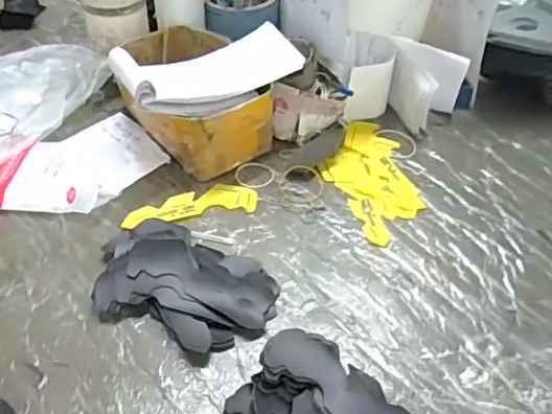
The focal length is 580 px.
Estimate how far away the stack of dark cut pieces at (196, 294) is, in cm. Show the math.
Opposite edges: (103, 257), (275, 317)
Physical size ≈ 17.5 cm
Size in pixels = √((275 − 103)² + (317 − 257)²) = 182 px
Depth = focal length × physical size ÷ size in pixels = 580 × 17.5 ÷ 182 = 55.8 cm
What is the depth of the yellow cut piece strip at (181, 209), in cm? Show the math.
Opposite edges: (129, 213), (258, 195)
Physical size ≈ 14.7 cm
Size in pixels = √((258 − 129)² + (213 − 195)²) = 130 px
Depth = focal length × physical size ÷ size in pixels = 580 × 14.7 ÷ 130 = 65.6 cm
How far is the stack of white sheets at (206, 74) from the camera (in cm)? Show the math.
Opposite edges: (125, 86), (304, 57)
Physical size ≈ 20.8 cm
Size in pixels = √((304 − 125)² + (86 − 57)²) = 181 px
Depth = focal length × physical size ÷ size in pixels = 580 × 20.8 ÷ 181 = 66.7 cm
